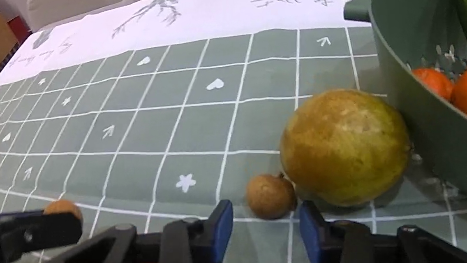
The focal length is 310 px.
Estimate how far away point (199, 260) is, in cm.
9.7
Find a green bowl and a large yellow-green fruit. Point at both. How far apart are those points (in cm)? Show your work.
Green bowl: pixel (411, 14), depth ≈ 20.9 cm
Large yellow-green fruit: pixel (345, 145), depth ≈ 13.6 cm
Gap in the image plane ≈ 12.6 cm
Depth gap = 20.9 − 13.6 = 7.3 cm
Total distance = √(gap in the image plane² + depth gap²) = √(12.6² + 7.3²) = 14.6 cm
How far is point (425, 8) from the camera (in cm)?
21.1
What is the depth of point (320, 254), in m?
0.096
